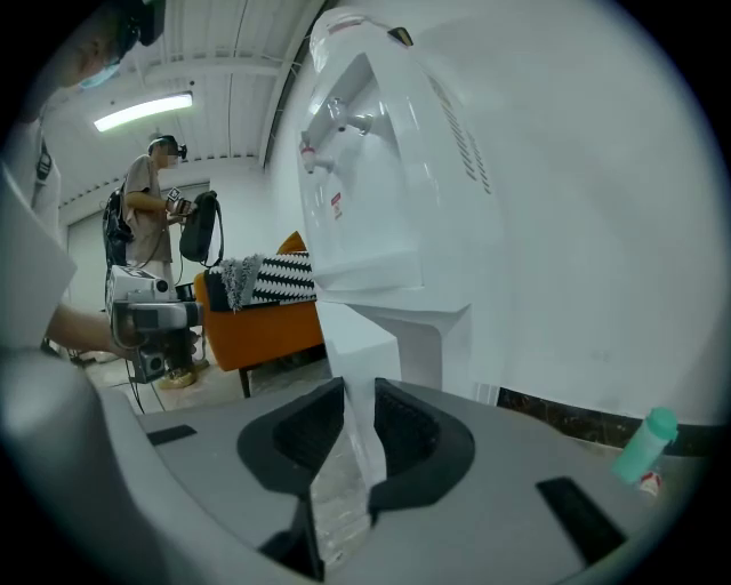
What is the distance between the camera and point (358, 285)?
A) 18.0 in
B) 8.3 in
Answer:
B)
So how far away from us is point (289, 296) in this picture?
A) 39.9 in
B) 14.8 in
C) 24.3 in
Answer:
C)
Between point (364, 192) and point (306, 195), which is nearer the lens?
A) point (364, 192)
B) point (306, 195)
Answer:
A)
Could you check which is nearer to the camera, point (218, 304) or point (273, 190)?
A) point (273, 190)
B) point (218, 304)
Answer:
B)
So how far away from us is point (312, 138) in this picture?
A) 3.4 in
B) 5.0 in
C) 7.3 in
D) 10.8 in
Answer:
D)
Any idea how far point (273, 190) is from point (289, 296)?
A) 209.2 in
B) 100.2 in
Answer:
B)
